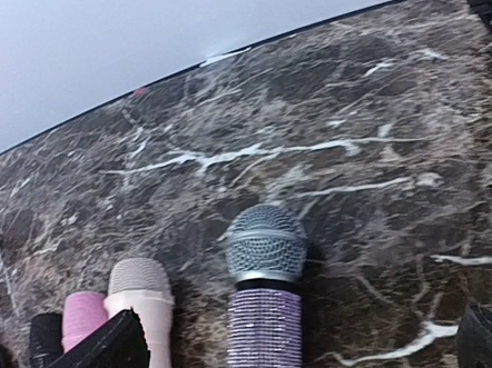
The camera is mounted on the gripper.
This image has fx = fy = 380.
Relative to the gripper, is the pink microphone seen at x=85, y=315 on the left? Yes
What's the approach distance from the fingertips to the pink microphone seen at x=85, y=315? It's 8.7cm.
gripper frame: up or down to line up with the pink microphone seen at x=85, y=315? The gripper should go down.
